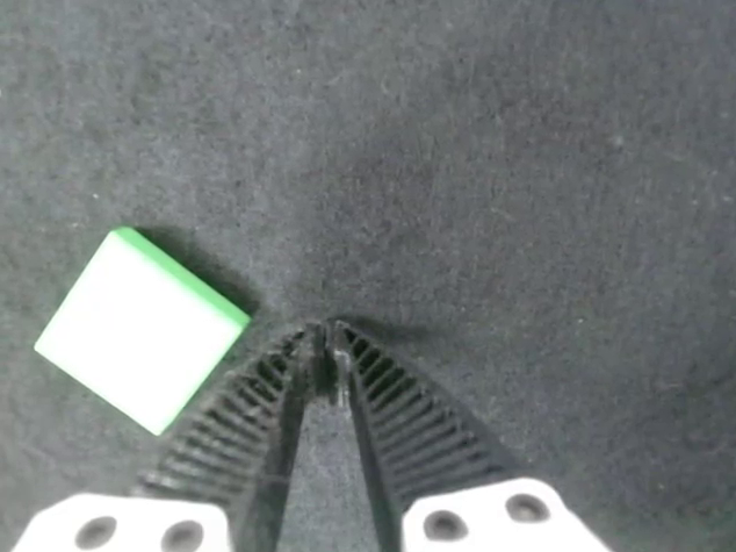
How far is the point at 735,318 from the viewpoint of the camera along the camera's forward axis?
4.68 inches

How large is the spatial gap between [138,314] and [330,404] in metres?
0.047

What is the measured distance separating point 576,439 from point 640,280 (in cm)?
4.0

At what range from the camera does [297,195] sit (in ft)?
0.385

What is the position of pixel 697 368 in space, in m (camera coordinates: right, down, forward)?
(0.075, 0.021, 0.122)

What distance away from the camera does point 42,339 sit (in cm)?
11.9

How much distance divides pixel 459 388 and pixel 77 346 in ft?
0.289

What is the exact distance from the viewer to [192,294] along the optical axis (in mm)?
115

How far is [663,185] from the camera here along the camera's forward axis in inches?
4.48

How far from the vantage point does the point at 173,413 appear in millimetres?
122

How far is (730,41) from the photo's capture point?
0.107 meters

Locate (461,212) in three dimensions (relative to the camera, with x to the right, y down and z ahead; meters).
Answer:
(0.021, -0.014, 0.117)

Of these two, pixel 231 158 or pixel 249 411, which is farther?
pixel 231 158

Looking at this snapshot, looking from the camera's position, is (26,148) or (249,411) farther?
(26,148)

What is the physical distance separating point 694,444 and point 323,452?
0.288 ft

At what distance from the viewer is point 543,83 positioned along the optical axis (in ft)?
0.362

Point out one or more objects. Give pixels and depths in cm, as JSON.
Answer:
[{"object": "green square", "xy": [137, 330], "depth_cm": 11.7}]
